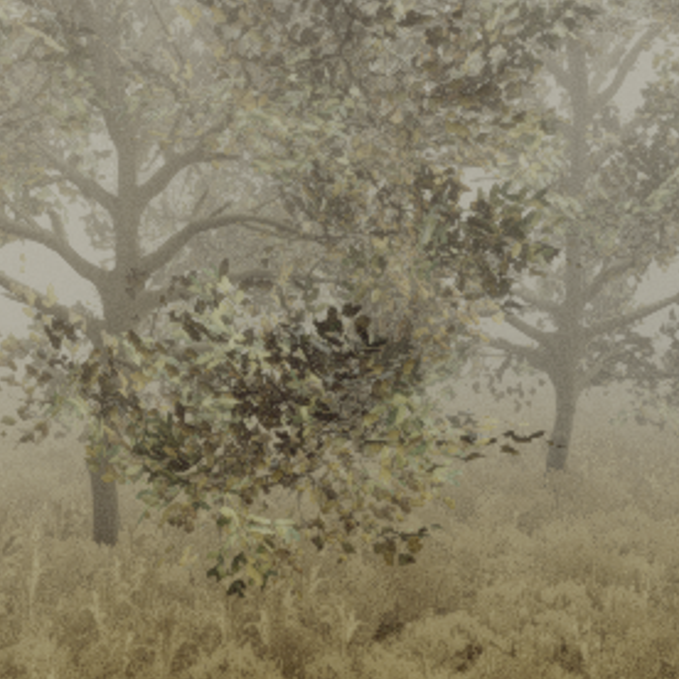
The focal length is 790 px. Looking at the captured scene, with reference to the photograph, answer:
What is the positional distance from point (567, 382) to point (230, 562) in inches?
340

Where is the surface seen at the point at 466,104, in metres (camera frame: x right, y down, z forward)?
(0.85, -1.57, 5.48)

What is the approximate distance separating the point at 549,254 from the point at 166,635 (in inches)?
181

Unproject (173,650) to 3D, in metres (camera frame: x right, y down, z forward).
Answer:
(-1.29, 2.41, 5.90)

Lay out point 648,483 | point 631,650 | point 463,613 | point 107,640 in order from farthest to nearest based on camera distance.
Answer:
1. point 648,483
2. point 463,613
3. point 631,650
4. point 107,640

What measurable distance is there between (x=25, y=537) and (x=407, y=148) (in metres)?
5.59

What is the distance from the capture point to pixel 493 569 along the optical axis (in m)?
8.73

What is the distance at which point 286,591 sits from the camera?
6765mm

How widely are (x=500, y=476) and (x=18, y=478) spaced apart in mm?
7530

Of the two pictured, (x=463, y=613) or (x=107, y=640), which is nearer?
(x=107, y=640)

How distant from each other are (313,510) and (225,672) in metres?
5.18

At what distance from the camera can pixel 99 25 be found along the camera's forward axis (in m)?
8.34

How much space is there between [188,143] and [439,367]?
4.77 metres

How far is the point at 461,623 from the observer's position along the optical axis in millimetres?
7109

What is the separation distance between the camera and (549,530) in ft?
32.9

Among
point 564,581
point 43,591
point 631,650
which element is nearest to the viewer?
point 631,650

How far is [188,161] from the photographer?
28.2ft

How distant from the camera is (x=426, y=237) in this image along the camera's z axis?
6.55 meters

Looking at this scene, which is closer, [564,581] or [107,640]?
[107,640]

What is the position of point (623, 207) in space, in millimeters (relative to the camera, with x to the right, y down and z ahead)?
(3356, -1525, 9537)

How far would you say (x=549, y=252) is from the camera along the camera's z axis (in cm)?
715

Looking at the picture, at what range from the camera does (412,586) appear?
24.9 feet

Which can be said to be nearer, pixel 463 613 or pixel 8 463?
pixel 463 613
